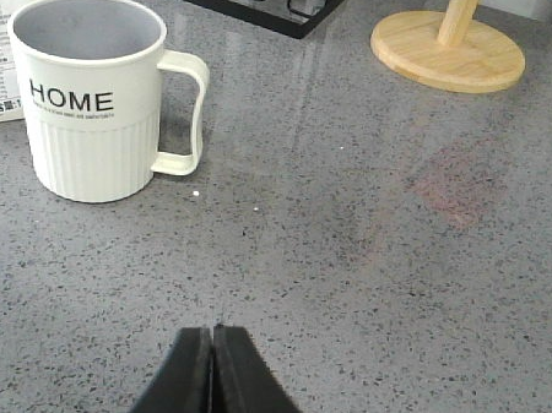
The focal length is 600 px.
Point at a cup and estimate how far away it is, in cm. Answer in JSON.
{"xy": [88, 83], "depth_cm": 30.4}
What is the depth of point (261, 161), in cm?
40.6
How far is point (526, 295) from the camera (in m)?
0.339
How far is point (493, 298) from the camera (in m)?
0.336
